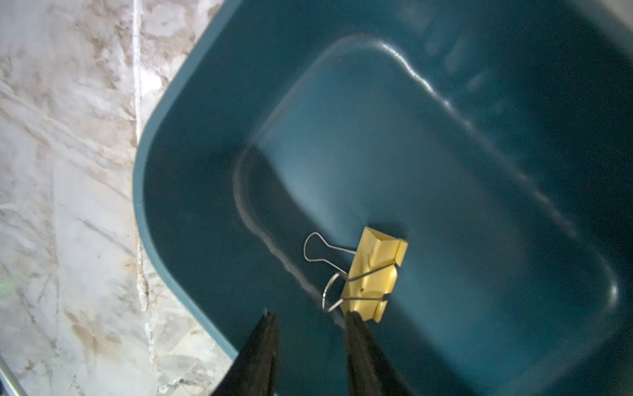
With the gripper as reference, the yellow binder clip at (370, 279) sits to the right.
